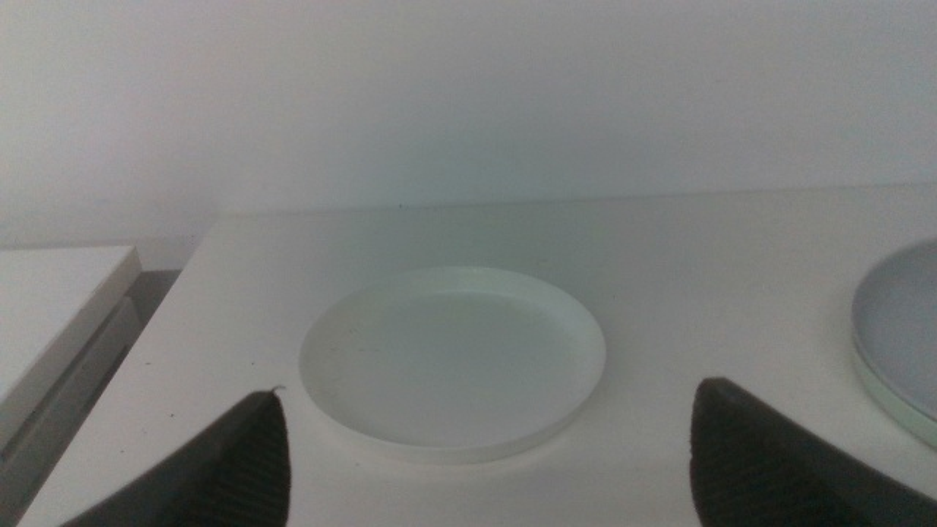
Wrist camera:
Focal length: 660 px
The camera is 25.7 cm above the table.
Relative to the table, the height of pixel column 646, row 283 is 0.0 cm.
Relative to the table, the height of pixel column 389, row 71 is 13.1 cm.
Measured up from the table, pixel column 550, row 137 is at 6.4 cm.
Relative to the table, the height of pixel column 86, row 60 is 15.1 cm.
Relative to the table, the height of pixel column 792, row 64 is 12.0 cm.
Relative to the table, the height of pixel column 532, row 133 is 6.8 cm.
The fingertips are 17.3 cm off the table.
